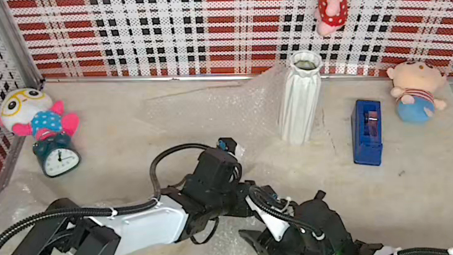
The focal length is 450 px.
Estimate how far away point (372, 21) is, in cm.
116.1
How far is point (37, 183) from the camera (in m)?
0.98
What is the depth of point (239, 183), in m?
0.85
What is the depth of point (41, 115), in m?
1.08
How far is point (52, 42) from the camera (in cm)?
118.1
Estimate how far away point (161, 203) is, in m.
0.66
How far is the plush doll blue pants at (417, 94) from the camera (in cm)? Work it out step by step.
Physical size: about 16.3 cm
Endpoints: (417, 62), (417, 125)
Size in pixels = 125 - 62 = 63 px
Distance = focal length * physical size / size in pixels = 450 * 16.3 / 63 = 116.4 cm
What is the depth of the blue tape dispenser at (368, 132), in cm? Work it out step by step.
Physical size: about 15.4 cm
Endpoints: (368, 101), (368, 164)
Size in pixels = 164 - 101 = 63 px
Distance = focal length * physical size / size in pixels = 450 * 15.4 / 63 = 110.0 cm
